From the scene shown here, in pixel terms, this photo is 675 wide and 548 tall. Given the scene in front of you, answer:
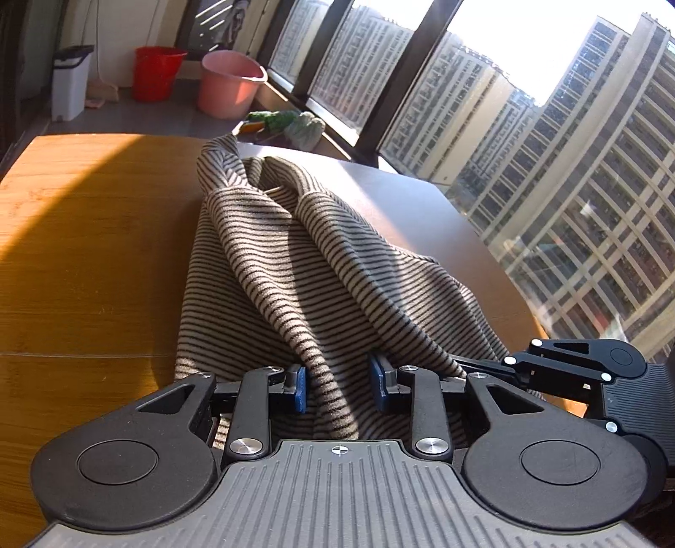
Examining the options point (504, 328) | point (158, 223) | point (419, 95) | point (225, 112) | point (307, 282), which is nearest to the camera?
point (307, 282)

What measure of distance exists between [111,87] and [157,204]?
185.6 cm

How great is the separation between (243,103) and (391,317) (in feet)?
5.987

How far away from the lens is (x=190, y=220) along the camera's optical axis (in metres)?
0.218

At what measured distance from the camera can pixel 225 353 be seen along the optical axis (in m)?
0.127

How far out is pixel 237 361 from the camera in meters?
0.128

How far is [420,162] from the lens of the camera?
3.859 ft

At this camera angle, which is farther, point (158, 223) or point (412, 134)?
point (412, 134)

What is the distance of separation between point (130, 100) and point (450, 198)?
1.820 meters

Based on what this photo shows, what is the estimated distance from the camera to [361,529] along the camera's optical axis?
44 mm

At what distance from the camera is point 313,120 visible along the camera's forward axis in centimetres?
134.0

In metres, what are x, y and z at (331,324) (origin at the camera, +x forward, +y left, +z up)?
(0.153, 0.003, -0.022)

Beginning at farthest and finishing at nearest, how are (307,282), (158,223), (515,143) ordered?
(515,143) > (158,223) > (307,282)

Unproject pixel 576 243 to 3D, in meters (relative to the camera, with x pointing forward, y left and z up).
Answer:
(0.791, -0.770, 0.119)

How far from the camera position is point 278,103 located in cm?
160.6

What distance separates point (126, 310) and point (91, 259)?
0.162 feet

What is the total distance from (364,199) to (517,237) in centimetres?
84.5

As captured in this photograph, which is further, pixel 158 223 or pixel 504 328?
pixel 504 328

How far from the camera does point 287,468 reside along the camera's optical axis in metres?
0.058

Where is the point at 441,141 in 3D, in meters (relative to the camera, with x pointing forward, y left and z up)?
(1.080, -0.401, 0.538)

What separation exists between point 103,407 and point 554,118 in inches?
46.94

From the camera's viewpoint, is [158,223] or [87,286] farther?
[158,223]

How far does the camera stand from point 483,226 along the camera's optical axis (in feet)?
3.407
